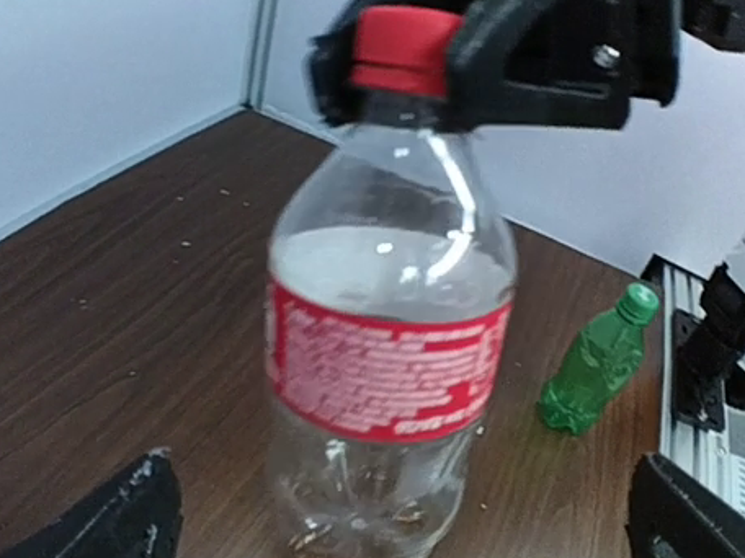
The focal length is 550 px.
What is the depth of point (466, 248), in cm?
11.8
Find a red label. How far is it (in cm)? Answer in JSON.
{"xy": [371, 379], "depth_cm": 11.1}
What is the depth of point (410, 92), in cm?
11.6
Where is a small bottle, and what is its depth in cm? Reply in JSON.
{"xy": [603, 358], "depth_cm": 41.8}
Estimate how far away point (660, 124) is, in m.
0.689
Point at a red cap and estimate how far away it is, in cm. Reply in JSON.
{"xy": [401, 39], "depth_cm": 11.3}
